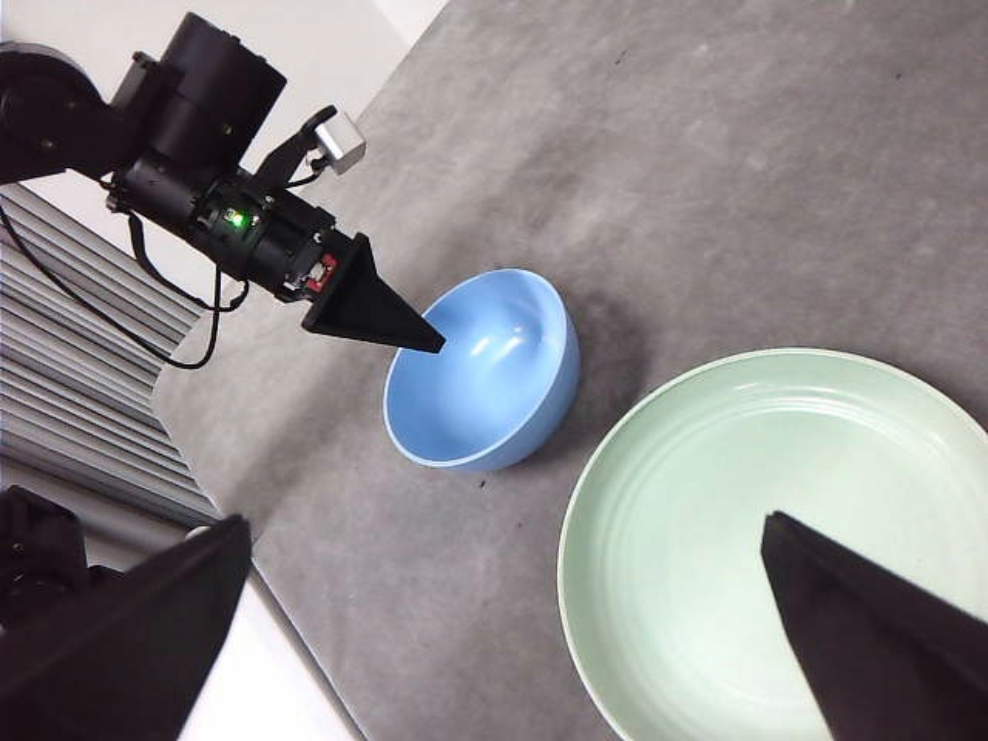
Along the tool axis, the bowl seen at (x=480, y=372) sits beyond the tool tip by 336 millimetres.
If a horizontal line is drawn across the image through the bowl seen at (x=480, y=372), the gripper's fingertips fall below it.
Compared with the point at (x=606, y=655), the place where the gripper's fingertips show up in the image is higher.
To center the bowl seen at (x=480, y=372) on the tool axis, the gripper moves 18 millimetres left and 102 millimetres down.
